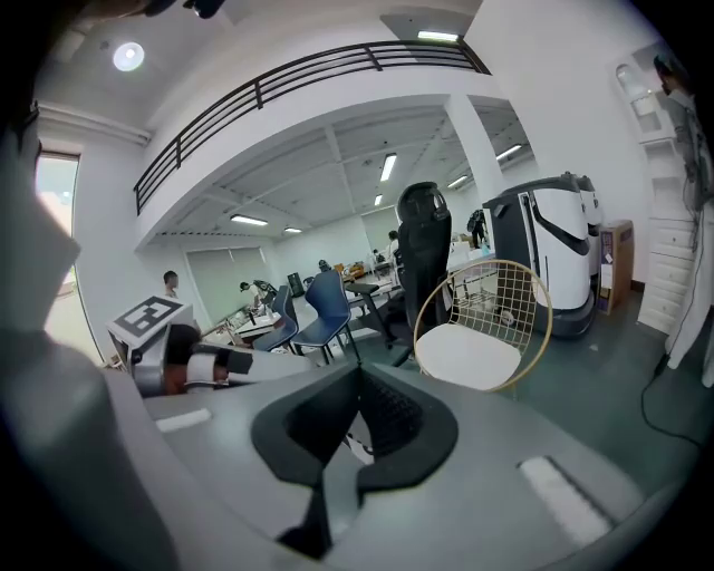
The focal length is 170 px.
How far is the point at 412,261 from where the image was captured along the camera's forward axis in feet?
2.290

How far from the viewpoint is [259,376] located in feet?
0.351

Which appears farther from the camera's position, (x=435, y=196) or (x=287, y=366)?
(x=435, y=196)

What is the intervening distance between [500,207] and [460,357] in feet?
3.547

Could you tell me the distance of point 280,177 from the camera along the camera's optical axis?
252.1 centimetres

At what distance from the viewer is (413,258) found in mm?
691

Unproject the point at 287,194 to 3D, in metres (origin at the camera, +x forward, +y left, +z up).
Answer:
(3.195, 1.542, 1.856)

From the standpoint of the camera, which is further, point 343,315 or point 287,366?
point 343,315

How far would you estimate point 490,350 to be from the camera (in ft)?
1.626

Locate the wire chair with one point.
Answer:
(508, 293)

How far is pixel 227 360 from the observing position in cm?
10.4

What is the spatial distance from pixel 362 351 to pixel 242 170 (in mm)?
2845

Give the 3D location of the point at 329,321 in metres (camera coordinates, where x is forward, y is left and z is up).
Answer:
(1.372, 0.250, -0.336)

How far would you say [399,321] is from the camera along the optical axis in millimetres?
945

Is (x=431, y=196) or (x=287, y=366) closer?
(x=287, y=366)

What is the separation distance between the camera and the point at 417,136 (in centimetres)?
234.6

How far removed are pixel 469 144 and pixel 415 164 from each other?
8.271ft

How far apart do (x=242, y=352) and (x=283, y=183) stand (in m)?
3.366
